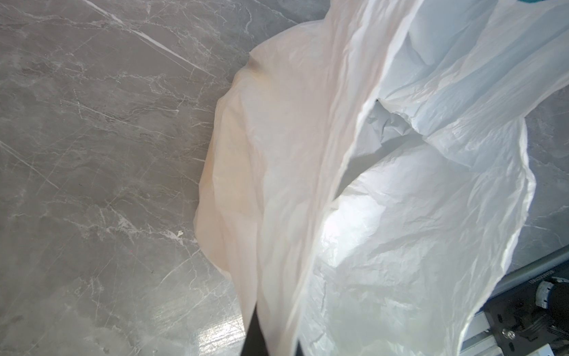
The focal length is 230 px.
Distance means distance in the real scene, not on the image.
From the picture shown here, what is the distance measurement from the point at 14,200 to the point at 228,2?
0.373 m

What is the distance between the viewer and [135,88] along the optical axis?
297mm

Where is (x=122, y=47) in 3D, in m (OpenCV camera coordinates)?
(-0.225, -0.169, 0.302)

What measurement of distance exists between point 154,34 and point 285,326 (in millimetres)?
382

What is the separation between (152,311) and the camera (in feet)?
0.872

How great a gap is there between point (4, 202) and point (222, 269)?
0.268 metres

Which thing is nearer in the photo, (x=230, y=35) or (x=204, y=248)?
(x=204, y=248)

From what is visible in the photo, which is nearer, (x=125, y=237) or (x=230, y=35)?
(x=125, y=237)

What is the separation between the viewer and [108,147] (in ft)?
0.923

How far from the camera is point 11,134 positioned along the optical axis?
26.4 centimetres

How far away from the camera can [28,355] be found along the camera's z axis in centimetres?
24.0

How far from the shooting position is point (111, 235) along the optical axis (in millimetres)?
269

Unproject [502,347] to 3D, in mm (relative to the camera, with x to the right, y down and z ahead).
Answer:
(289, 211, 328)

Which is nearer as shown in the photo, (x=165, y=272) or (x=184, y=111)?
(x=165, y=272)

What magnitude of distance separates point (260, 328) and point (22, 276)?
0.343 meters

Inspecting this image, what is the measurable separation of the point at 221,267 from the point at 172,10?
34.6 centimetres

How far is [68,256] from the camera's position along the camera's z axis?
0.258m

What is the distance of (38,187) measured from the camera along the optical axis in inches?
10.32

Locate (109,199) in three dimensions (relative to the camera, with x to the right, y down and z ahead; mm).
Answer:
(-217, 25, 273)

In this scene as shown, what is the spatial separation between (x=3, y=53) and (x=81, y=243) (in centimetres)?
25.8

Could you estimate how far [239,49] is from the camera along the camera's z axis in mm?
330
